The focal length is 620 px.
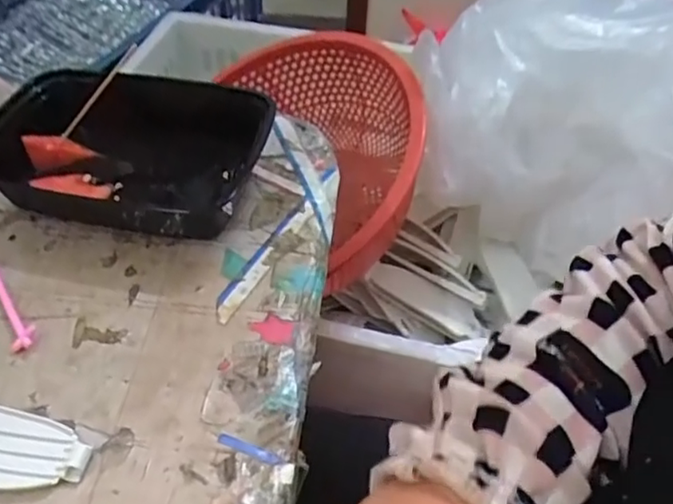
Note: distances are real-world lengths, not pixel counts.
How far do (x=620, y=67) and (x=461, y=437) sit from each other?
1.809 feet

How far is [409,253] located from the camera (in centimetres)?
81.8

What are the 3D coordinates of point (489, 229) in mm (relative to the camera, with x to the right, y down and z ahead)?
(204, -30, 835)

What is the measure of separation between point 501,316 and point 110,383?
60.8 centimetres

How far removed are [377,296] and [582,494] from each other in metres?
0.556

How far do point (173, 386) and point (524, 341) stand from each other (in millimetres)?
208

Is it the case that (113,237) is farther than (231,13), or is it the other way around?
(231,13)

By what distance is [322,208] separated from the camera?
1.586ft

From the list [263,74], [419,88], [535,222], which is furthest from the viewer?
[263,74]

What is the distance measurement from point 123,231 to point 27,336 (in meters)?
0.108

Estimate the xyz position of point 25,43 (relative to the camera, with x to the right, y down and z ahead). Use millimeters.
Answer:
(-828, -555, 1609)

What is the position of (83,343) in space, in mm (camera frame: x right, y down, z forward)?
(-164, 59, 395)

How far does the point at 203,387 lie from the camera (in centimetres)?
37.4

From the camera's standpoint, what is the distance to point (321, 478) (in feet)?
1.576

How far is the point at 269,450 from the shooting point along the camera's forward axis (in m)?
0.351

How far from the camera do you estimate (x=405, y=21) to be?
6.358 feet

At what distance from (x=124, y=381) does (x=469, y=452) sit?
224 millimetres

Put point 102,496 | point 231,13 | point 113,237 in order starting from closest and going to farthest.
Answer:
point 102,496, point 113,237, point 231,13

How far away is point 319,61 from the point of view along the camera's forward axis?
0.856m

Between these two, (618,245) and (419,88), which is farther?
(419,88)

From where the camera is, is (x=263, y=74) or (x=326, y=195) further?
(x=263, y=74)

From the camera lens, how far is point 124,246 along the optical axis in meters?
0.452

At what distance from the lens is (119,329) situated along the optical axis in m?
0.403
